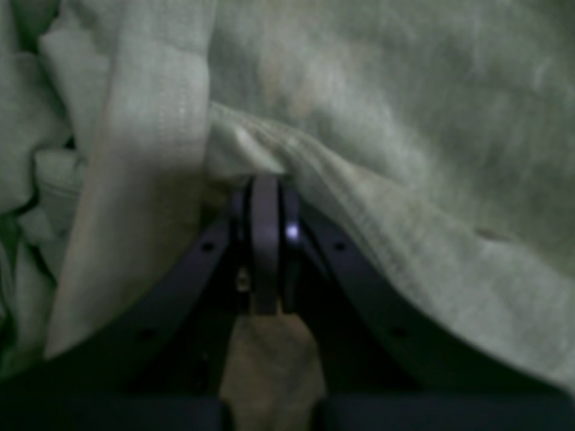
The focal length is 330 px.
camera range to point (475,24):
0.121 meters.
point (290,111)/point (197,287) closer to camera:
Point (197,287).
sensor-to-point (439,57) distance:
0.123 meters.
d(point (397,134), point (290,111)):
0.040 meters.
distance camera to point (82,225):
0.102 meters.
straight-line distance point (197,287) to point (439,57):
0.119 meters.
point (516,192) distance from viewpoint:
0.118 meters.
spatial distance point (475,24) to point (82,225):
0.153 meters.
